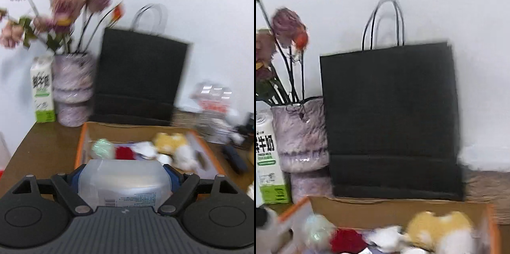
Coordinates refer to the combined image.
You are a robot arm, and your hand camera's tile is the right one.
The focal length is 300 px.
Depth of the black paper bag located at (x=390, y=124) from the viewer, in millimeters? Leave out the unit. 525
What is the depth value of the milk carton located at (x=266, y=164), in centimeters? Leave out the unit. 65.7
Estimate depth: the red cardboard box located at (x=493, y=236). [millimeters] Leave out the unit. 345
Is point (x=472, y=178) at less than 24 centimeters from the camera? no
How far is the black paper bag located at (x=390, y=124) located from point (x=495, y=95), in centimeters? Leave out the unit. 21.5
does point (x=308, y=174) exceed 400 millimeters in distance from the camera yes
